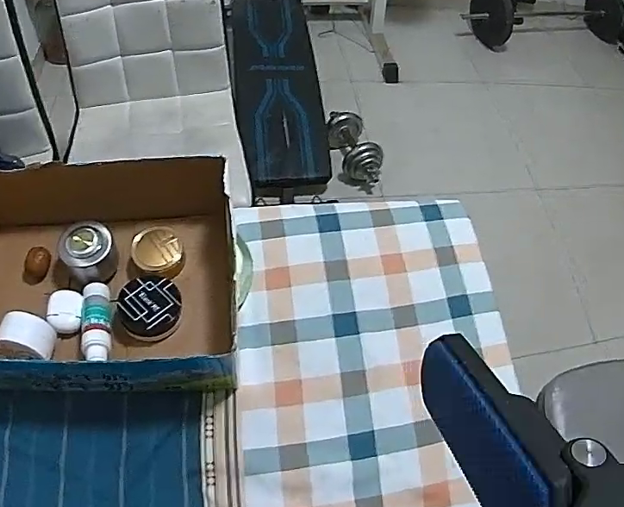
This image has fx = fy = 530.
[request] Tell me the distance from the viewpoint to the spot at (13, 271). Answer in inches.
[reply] Relative to the camera, the spot at (13, 271) sits at a depth of 23.5 inches.
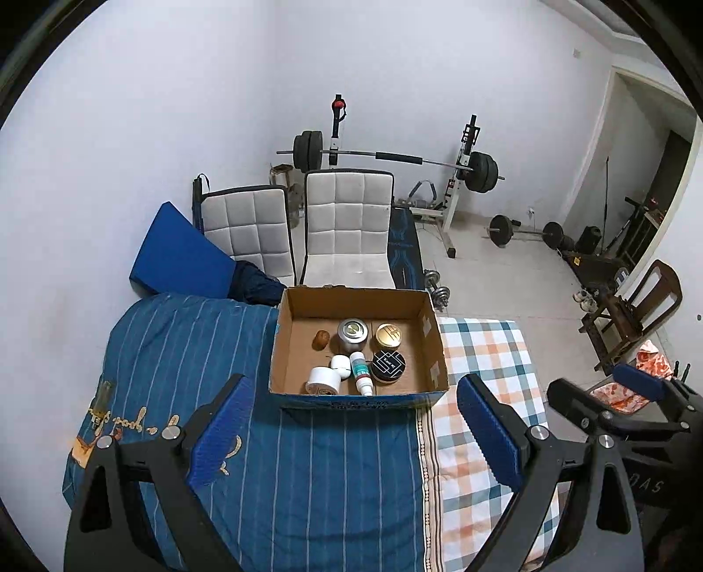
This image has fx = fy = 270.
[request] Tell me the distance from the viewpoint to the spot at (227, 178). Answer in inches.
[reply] Relative to the camera, the spot at (227, 178) sits at a depth of 45.5 inches.
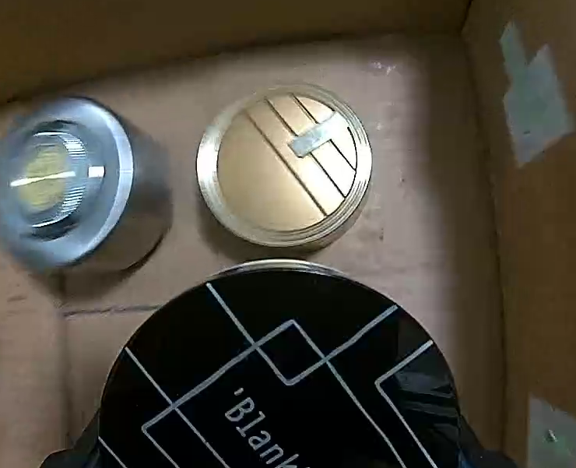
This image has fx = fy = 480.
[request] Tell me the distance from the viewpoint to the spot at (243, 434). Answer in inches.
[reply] Relative to the camera, the spot at (243, 434) sits at a depth of 3.3 inches.
